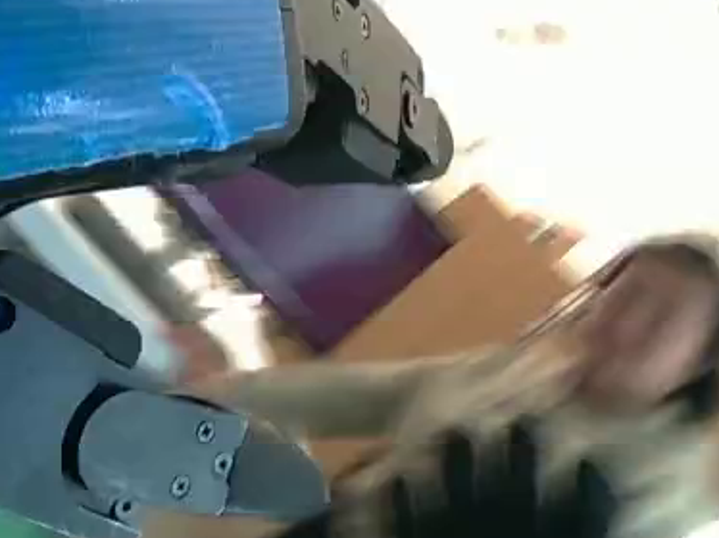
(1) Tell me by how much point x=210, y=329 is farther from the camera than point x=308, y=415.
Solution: 0.292 meters
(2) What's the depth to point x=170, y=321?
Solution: 1.168 meters
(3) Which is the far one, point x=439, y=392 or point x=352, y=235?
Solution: point x=352, y=235
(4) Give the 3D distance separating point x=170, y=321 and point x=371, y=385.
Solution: 0.336 meters
